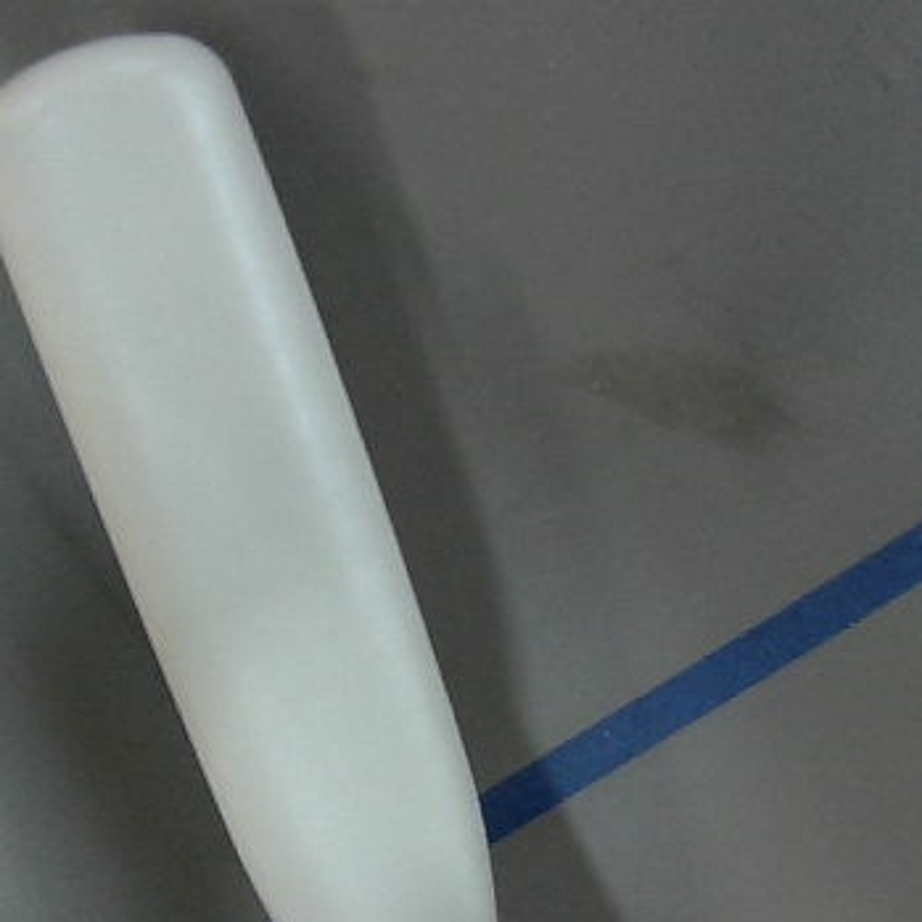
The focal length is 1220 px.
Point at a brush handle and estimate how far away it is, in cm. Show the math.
Pixel: (254, 632)
Opposite edges: (161, 672), (409, 580)
Size in pixels = sqrt((409 - 161)^2 + (672 - 580)^2) = 265 px
Real size: about 3.9 cm
Depth = focal length * real size / size in pixels = 1220 * 3.9 / 265 = 18.0 cm
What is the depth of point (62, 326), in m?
0.168
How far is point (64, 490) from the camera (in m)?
0.227
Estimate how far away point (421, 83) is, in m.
0.213
